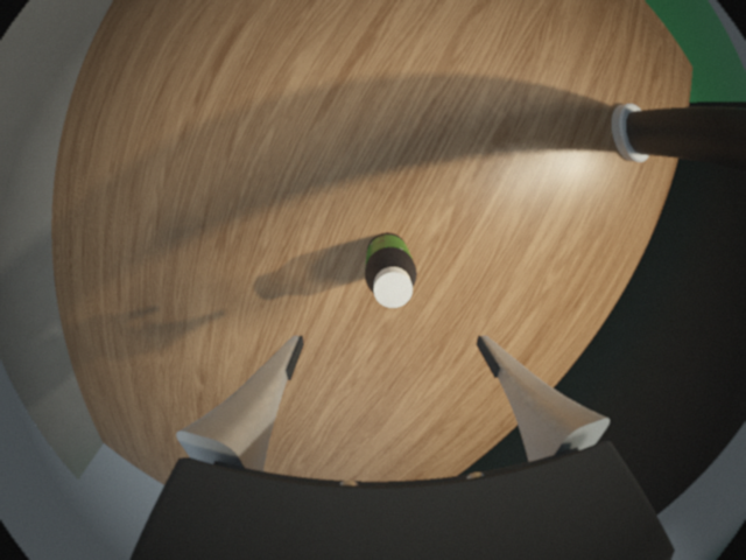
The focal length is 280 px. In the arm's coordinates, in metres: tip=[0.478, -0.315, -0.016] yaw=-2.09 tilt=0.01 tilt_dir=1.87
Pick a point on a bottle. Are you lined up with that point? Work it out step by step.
Bottle: pixel (389, 270)
Where the gripper would land: (386, 288)
Error right in the picture: about 0.003 m
Error up in the picture: about 0.013 m
Picture right, in the arm's axes = (cos(yaw), sin(yaw)) = (cos(-2.09), sin(-2.09)) = (-0.496, -0.868)
Picture up, in the arm's axes = (-sin(yaw), cos(yaw)) = (0.868, -0.496)
Move = error right * picture right + error up * picture up = 0.003 * (-0.496, -0.868) + 0.013 * (0.868, -0.496) = (0.010, -0.009) m
Target = tip + move = (0.478, -0.315) + (0.010, -0.009) = (0.488, -0.324) m
Length of the move = sqrt(0.010^2 + (-0.009)^2) = 0.013 m
Lined up (within 0.02 m)? 0.013 < 0.02, so yes
